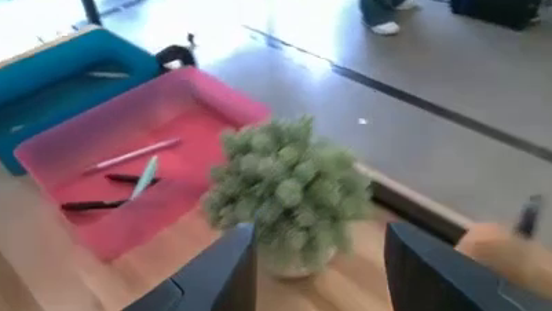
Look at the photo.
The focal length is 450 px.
Euclidean the spot at pixel (398, 68)–the plant @ (291, 190) (centimeters): 217
depth of the plant @ (291, 190) (centimeters): 35
range to the spot at pixel (544, 116) (centimeters): 197
lens-to-spot at pixel (489, 297) distance (centimeters): 7
3D dist the spot at pixel (489, 297) to the spot at pixel (281, 86) (centimeters): 228
which farther the spot at pixel (52, 167) or the spot at pixel (296, 18): spot at pixel (296, 18)
